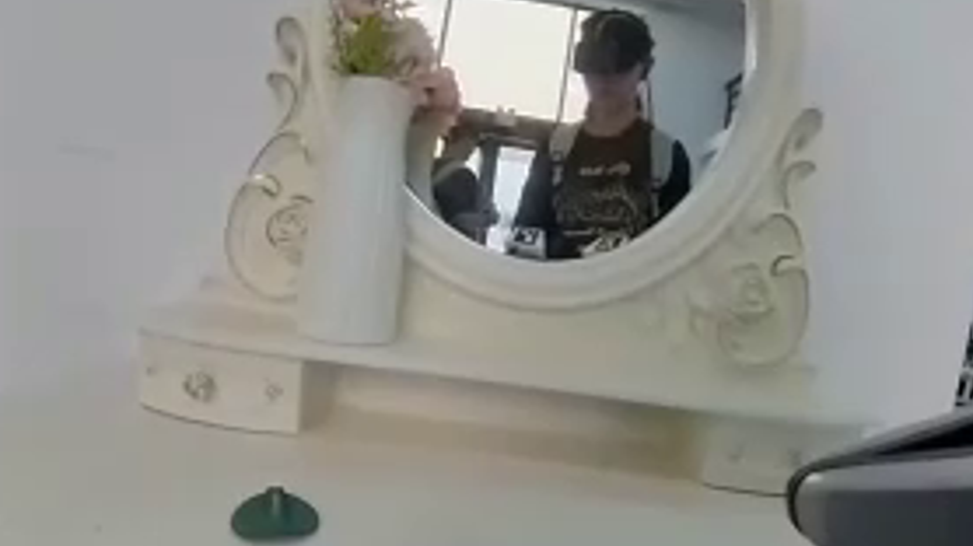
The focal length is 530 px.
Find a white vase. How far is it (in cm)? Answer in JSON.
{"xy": [348, 281], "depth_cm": 44.7}
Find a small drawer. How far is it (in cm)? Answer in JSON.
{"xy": [208, 386], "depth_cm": 42.5}
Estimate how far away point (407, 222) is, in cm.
52.7
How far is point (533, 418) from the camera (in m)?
0.58
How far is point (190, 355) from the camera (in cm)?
42.1
